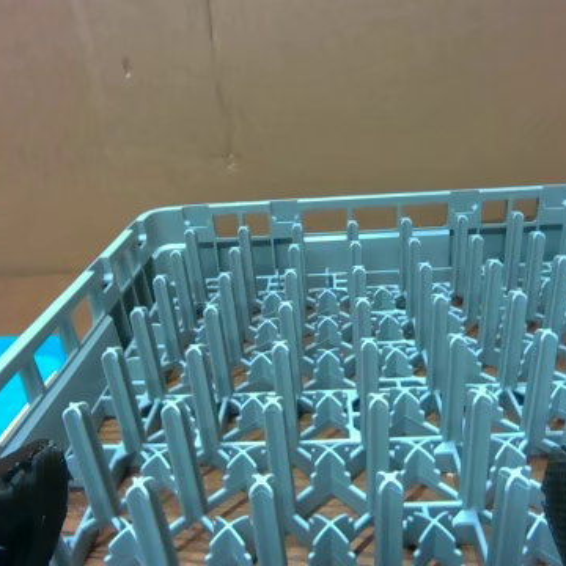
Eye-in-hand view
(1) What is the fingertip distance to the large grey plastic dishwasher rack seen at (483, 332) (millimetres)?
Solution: 373
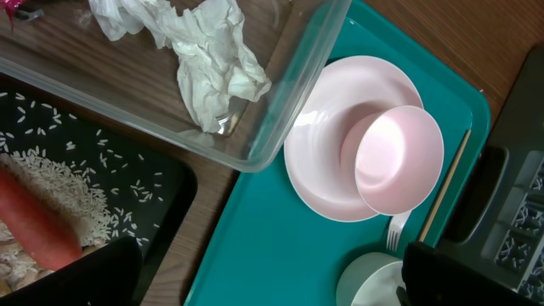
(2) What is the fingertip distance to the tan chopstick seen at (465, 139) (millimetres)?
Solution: 403
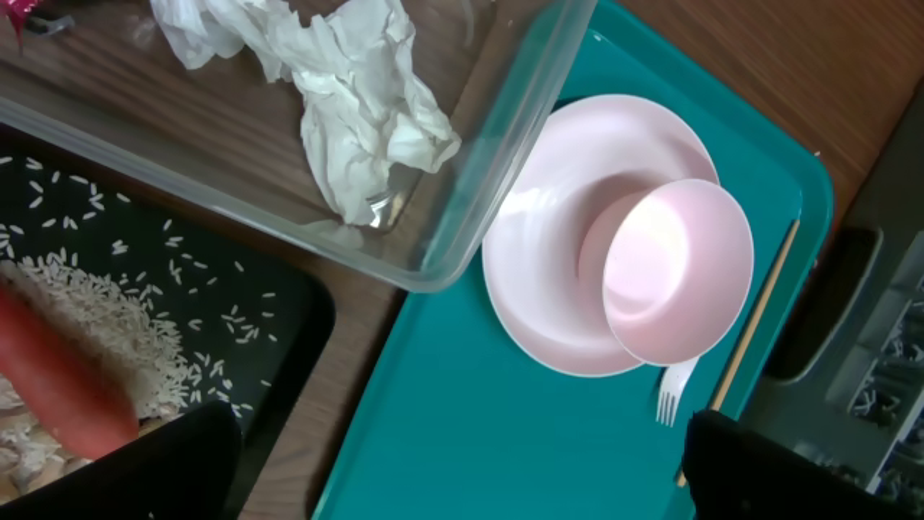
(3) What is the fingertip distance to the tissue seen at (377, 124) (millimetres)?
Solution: 201
